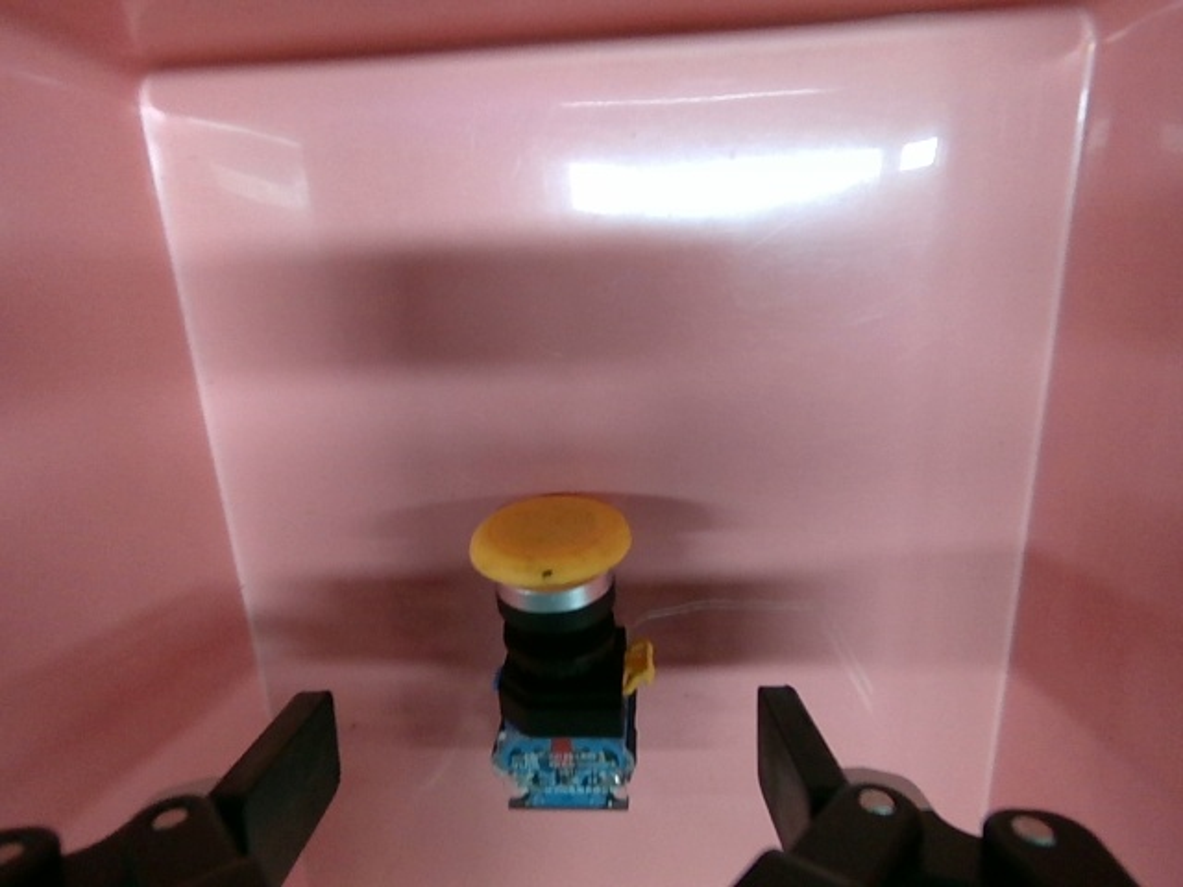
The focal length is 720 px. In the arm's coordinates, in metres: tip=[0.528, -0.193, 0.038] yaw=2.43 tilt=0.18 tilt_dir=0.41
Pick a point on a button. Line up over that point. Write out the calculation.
Button: pixel (557, 647)
Spot straight below the gripper: (554, 678)
Error right in the picture: about 0.001 m
Error up in the picture: about 0.008 m
Picture right, in the arm's axes = (cos(yaw), sin(yaw)) = (cos(2.43), sin(2.43)) = (-0.757, 0.653)
Picture up, in the arm's axes = (-sin(yaw), cos(yaw)) = (-0.653, -0.757)
Move = error right * picture right + error up * picture up = 0.001 * (-0.757, 0.653) + 0.008 * (-0.653, -0.757) = (-0.006, -0.005) m
Goal = tip + move = (0.528, -0.193) + (-0.006, -0.005) = (0.522, -0.198) m
Length of the move = sqrt((-0.006)^2 + (-0.005)^2) = 0.008 m
Lined up before moving (within 0.02 m)? 0.008 < 0.02, so yes
